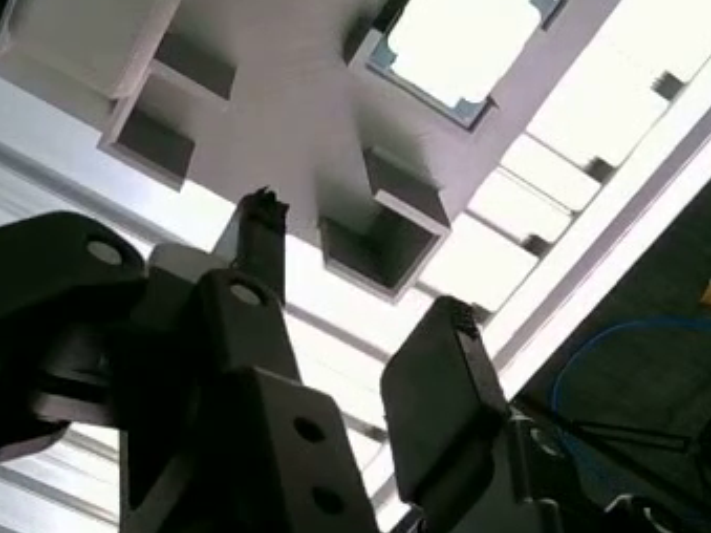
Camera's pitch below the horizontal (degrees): 63
